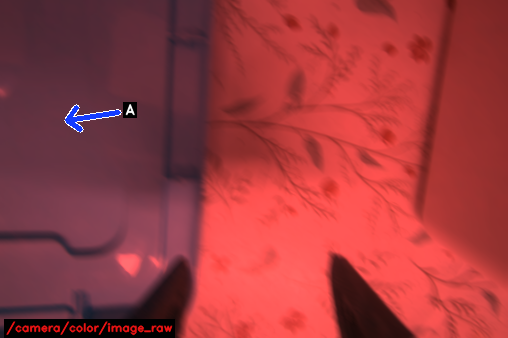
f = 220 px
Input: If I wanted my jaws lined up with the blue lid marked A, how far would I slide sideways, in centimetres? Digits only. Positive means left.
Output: 10.3
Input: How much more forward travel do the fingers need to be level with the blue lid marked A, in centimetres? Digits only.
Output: 5.1
